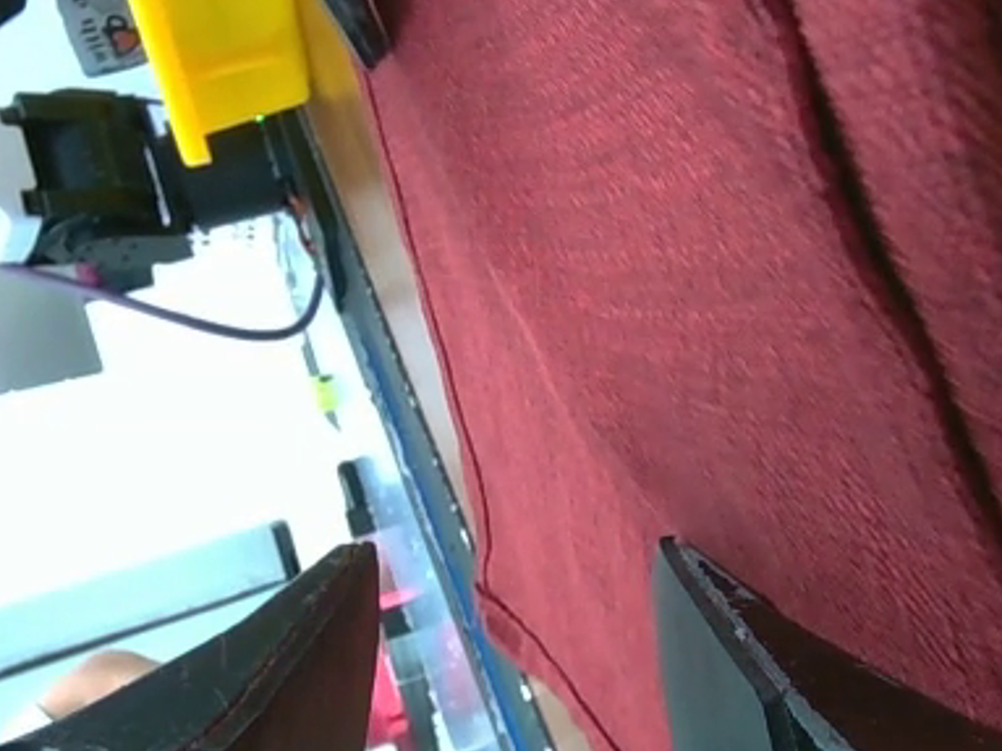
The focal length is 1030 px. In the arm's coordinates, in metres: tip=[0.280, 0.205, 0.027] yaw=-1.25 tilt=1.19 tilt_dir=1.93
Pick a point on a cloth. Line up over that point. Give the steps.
Cloth: at (728, 98)
Where the gripper would land: (674, 508)
Offset right in the image: about -0.002 m
Offset up in the image: about 0.070 m
Image right, in the arm's axes = (cos(yaw), sin(yaw)) = (cos(-1.25), sin(-1.25)) = (0.315, -0.949)
Image up, in the arm's axes = (-sin(yaw), cos(yaw)) = (0.949, 0.315)
Move = offset right * image right + offset up * image up = -0.002 * (0.315, -0.949) + 0.070 * (0.949, 0.315) = (0.066, 0.024) m
Target = tip + move = (0.280, 0.205) + (0.066, 0.024) = (0.346, 0.229) m
Length of the move = sqrt(0.066^2 + 0.024^2) = 0.070 m
Already lined up (within 0.02 m)? 0.070 >= 0.02, so no
